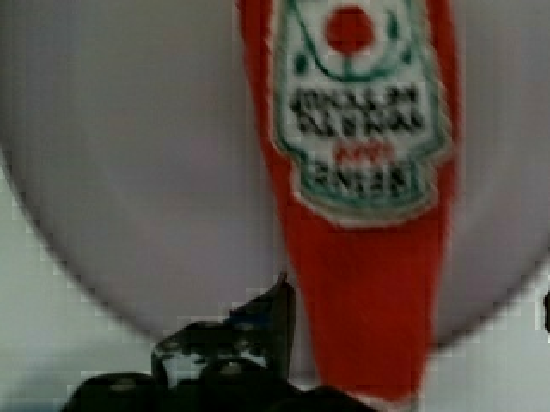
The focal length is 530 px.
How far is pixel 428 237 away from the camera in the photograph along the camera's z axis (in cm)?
18.4

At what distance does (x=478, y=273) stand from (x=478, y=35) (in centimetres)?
9.4

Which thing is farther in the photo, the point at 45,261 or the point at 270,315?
the point at 45,261

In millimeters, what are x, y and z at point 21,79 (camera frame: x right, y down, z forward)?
(-98, -49, 215)

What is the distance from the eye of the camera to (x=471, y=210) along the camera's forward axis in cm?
20.5

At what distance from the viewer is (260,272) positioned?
0.21 metres

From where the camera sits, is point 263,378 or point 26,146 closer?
point 263,378

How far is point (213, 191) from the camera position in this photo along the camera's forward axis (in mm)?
211

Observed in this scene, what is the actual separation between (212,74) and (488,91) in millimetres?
110

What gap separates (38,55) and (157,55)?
0.04 metres

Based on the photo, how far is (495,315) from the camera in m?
0.20

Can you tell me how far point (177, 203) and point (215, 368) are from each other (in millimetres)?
116

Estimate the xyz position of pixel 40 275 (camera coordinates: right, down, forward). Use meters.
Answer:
(-0.090, 0.027, 0.212)

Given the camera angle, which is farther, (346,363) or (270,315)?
(346,363)

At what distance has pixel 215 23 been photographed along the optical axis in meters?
0.21

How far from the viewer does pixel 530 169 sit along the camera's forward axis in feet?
0.67

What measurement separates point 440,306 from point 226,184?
97 mm

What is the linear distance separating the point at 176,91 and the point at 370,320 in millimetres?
115

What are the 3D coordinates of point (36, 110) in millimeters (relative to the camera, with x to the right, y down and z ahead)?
(-92, -37, 215)

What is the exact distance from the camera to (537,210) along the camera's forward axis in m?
0.20

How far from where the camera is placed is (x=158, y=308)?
209mm
